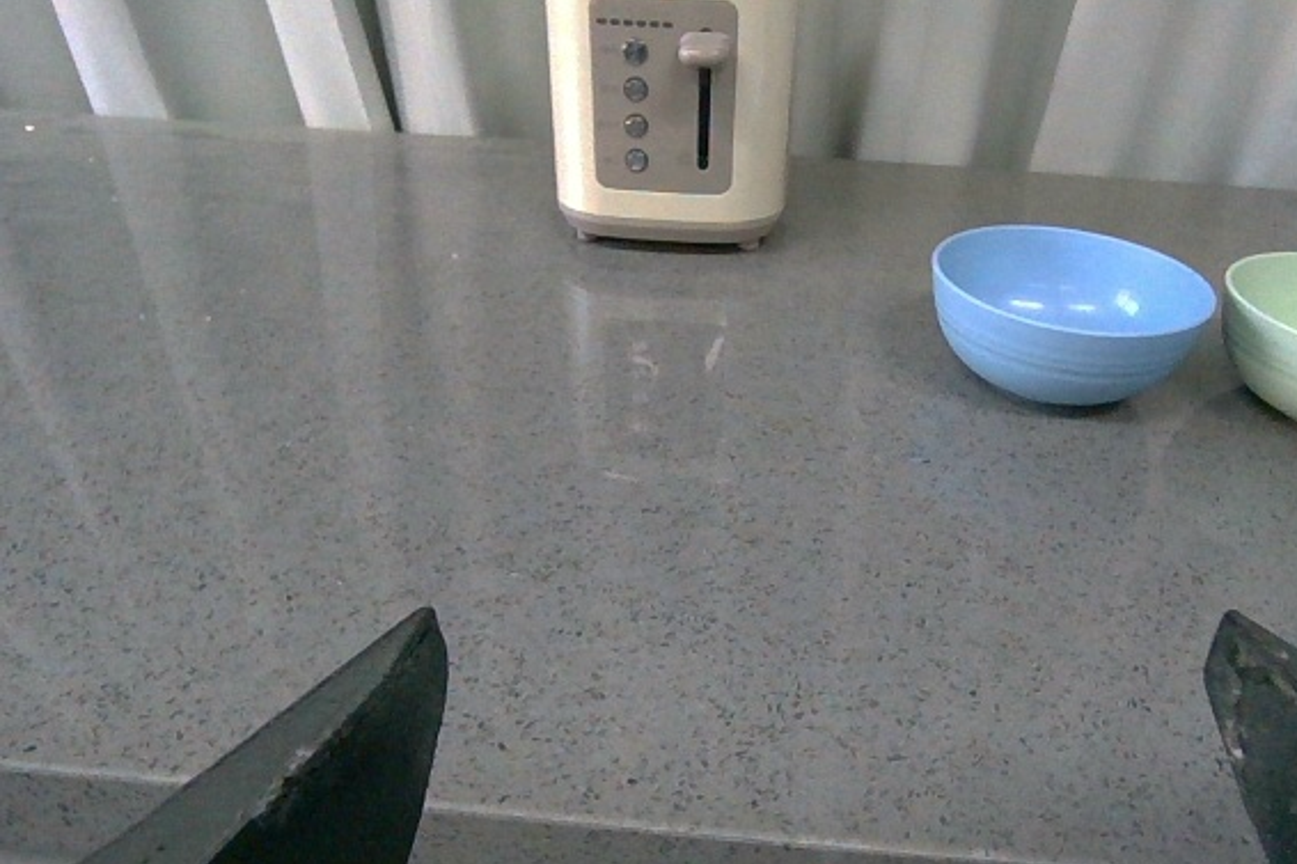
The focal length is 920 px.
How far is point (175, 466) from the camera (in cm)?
37.6
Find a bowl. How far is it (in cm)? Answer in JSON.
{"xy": [1020, 333], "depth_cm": 39.5}
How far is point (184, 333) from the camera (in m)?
0.481
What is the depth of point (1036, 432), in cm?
42.1
